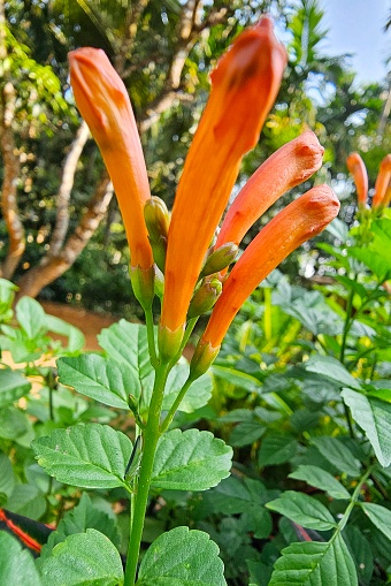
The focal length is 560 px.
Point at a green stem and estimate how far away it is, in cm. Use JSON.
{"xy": [145, 473], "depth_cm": 8.9}
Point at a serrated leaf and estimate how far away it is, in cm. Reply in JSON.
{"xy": [85, 455], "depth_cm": 9.8}
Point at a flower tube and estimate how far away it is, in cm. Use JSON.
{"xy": [219, 160], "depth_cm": 7.8}
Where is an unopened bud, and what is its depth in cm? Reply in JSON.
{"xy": [156, 228], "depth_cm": 9.2}
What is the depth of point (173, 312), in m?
0.091
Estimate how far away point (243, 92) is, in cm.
7.2
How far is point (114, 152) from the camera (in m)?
0.094
